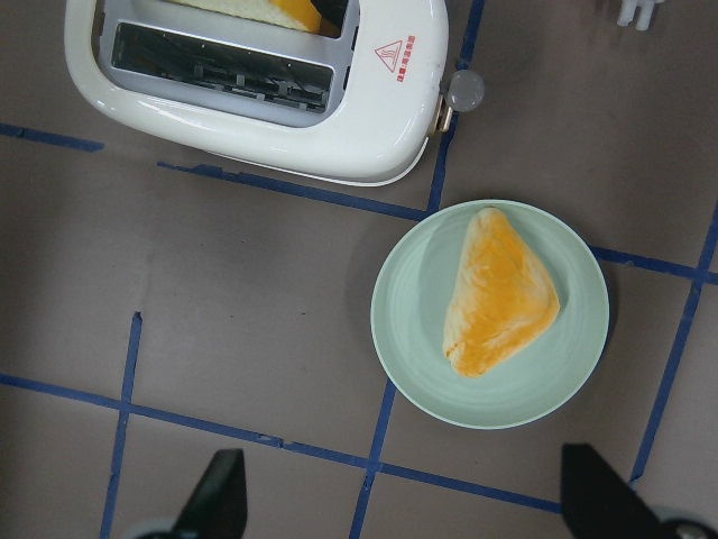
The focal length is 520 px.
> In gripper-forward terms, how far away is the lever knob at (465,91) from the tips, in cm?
~16.2 cm
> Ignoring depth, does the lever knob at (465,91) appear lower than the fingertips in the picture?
no
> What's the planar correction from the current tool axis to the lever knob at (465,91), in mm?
right: 49 mm; up: 150 mm
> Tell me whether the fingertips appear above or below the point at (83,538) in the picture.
above
